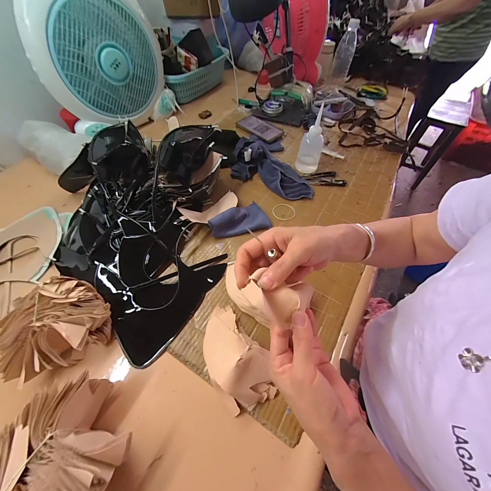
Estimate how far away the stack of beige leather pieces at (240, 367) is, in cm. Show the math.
Edges: (213, 309), (273, 398)
Actual size: about 17.4 cm
Apparent size = sqrt((273 - 213)^2 + (398 - 309)^2) = 107 px
Focal length: about 220 px
Depth = focal length * actual size / apparent size = 220 * 17.4 / 107 = 35.8 cm
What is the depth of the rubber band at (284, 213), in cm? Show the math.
Edges: (271, 212), (295, 212)
Actual size: about 6.0 cm
Apparent size = 295 - 271 = 24 px
Depth = focal length * actual size / apparent size = 220 * 6.0 / 24 = 55.0 cm
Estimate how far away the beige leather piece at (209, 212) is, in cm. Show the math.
Edges: (180, 217), (237, 199)
Actual size: about 14.4 cm
Apparent size = sqrt((237 - 180)^2 + (217 - 199)^2) = 60 px
Depth = focal length * actual size / apparent size = 220 * 14.4 / 60 = 52.8 cm
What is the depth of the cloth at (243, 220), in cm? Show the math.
Edges: (209, 226), (266, 214)
Actual size: about 14.1 cm
Apparent size = sqrt((266 - 209)^2 + (226 - 214)^2) = 58 px
Depth = focal length * actual size / apparent size = 220 * 14.1 / 58 = 53.5 cm
